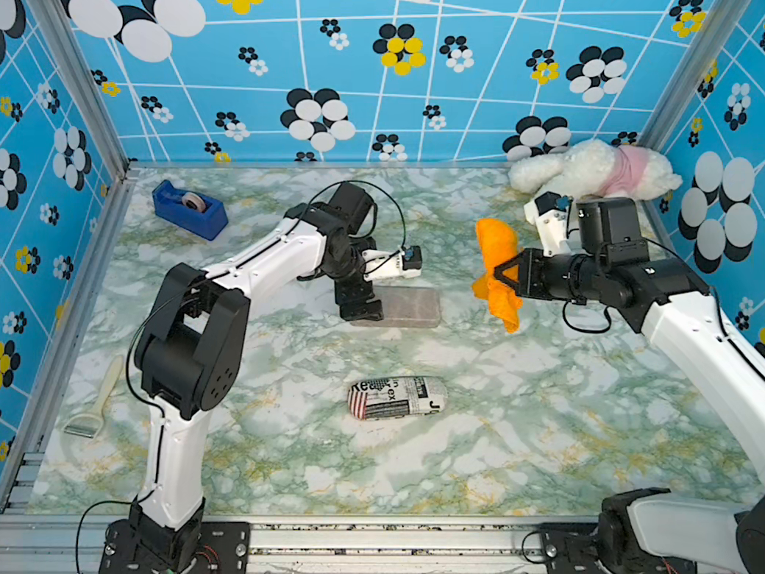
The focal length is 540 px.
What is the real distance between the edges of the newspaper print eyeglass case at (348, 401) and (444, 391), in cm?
15.5
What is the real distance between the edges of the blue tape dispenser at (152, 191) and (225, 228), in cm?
16.5
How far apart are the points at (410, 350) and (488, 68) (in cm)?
57.7
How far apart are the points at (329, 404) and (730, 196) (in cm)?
80.8
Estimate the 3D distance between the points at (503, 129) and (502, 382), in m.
0.562
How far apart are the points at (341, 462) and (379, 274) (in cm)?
29.4
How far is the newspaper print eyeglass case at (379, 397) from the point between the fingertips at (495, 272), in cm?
26.9
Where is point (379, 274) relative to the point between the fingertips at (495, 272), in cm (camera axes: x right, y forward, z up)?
-17.5, 1.2, -0.5
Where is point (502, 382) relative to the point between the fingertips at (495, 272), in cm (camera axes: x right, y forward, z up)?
3.6, 9.1, -19.4
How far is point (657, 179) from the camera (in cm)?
107.8
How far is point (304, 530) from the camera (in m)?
0.783
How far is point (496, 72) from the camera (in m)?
1.090
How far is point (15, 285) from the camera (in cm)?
90.1
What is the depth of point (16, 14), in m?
0.896
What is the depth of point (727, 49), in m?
0.981
